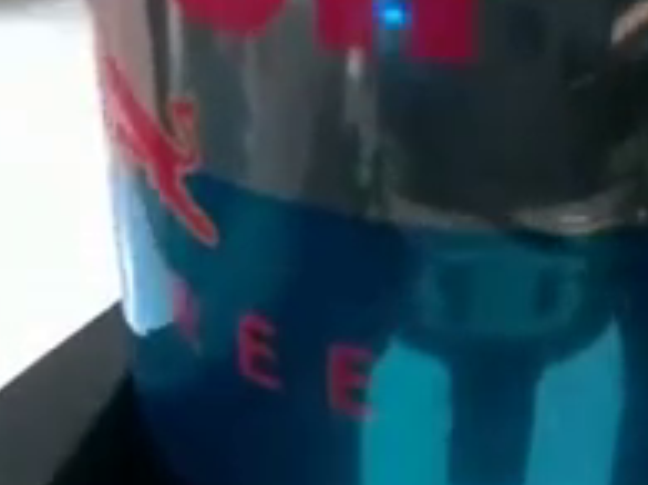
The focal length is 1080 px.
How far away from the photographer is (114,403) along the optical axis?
0.081 meters

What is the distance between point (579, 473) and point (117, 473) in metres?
0.033

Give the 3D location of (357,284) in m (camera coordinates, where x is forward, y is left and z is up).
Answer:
(0.063, -0.002, -0.002)

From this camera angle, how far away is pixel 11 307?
33.2 cm

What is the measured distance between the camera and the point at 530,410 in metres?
0.065

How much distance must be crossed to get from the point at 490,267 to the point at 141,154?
0.93 inches

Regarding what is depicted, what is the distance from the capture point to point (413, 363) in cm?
6.5

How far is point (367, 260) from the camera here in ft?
0.205

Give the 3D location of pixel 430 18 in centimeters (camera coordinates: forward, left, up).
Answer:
(5.6, -0.6, 1.2)

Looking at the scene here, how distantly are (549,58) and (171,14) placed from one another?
0.072 feet

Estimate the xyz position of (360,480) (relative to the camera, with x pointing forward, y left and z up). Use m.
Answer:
(0.069, -0.002, -0.015)

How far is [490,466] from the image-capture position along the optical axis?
67mm

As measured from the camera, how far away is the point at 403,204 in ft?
0.198

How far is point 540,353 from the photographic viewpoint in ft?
0.209

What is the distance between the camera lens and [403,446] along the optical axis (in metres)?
0.067

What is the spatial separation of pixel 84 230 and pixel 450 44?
0.311 m
